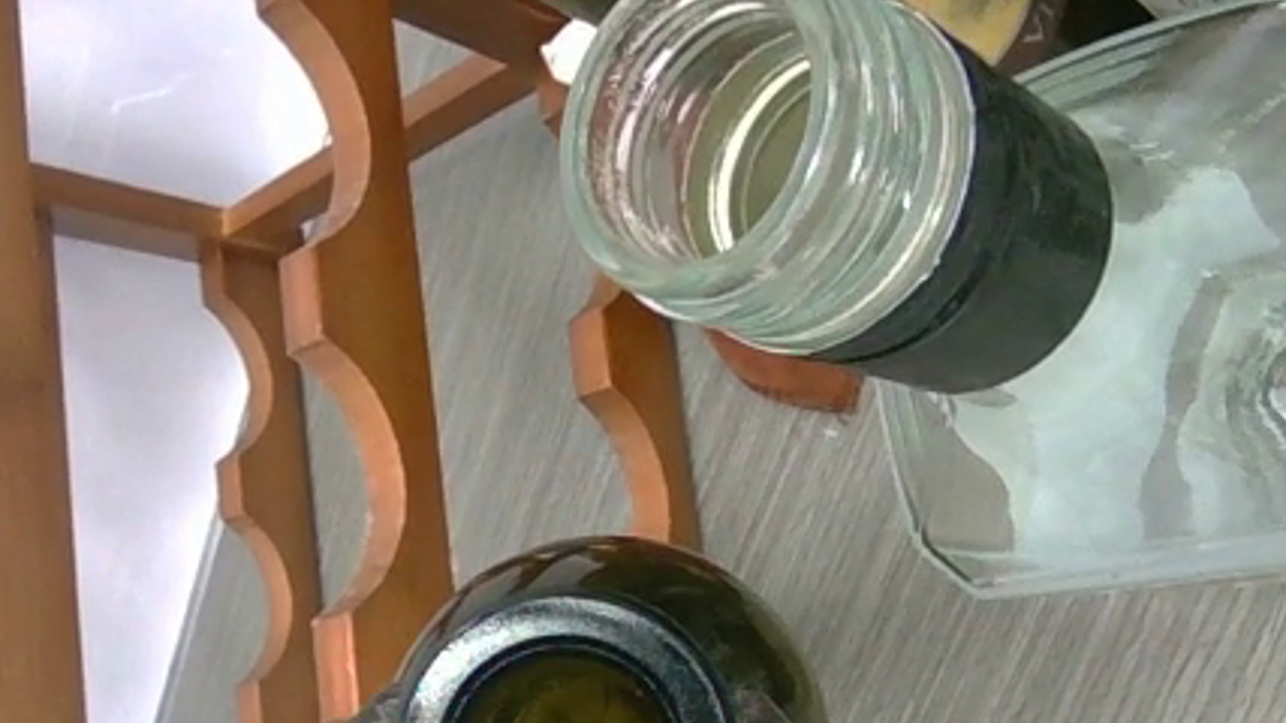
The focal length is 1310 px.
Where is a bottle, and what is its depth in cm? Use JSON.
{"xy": [1145, 260], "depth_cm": 13.4}
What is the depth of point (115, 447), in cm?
60.0
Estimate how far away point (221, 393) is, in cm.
62.0
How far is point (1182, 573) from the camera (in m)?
0.16
